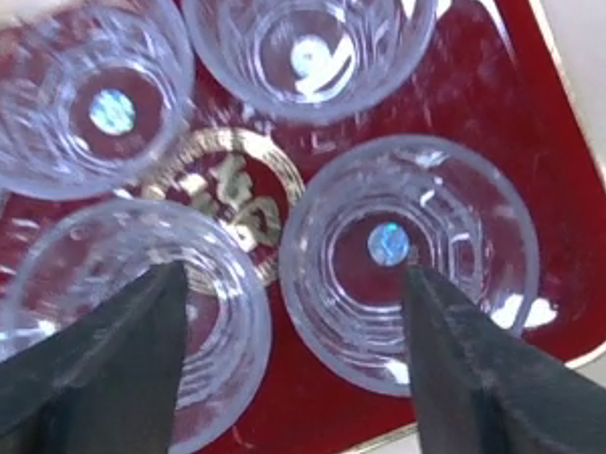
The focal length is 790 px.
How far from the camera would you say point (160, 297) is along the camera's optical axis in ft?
0.427

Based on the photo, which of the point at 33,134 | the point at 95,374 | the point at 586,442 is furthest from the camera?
the point at 33,134

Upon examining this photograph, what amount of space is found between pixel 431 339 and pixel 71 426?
5.3 cm

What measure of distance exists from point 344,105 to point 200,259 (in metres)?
0.067

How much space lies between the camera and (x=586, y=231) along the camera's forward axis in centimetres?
25.7

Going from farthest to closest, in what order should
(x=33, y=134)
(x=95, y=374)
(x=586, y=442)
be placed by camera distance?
(x=33, y=134) → (x=95, y=374) → (x=586, y=442)

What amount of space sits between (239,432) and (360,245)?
7.2 cm

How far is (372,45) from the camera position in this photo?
25.7 cm

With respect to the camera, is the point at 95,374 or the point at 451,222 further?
the point at 451,222

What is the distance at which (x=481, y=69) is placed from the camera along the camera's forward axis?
0.868 ft

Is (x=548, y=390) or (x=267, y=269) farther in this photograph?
(x=267, y=269)

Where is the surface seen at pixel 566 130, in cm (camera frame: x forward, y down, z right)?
(25.5, -3.2, 8.6)

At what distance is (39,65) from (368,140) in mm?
109

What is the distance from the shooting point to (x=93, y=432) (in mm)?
94

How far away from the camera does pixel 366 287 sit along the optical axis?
26.0 centimetres

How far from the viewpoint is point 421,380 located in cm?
13.6

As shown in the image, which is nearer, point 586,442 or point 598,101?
point 586,442

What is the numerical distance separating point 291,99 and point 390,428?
11.1cm

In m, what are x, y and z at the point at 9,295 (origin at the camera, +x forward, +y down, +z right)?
(0.250, 0.021, -0.092)

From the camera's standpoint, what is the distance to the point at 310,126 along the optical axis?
0.264 metres

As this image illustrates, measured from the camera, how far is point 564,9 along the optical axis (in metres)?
0.269

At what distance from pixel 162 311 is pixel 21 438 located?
58 millimetres

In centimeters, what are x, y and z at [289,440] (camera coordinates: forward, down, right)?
(25.6, 6.8, -0.4)
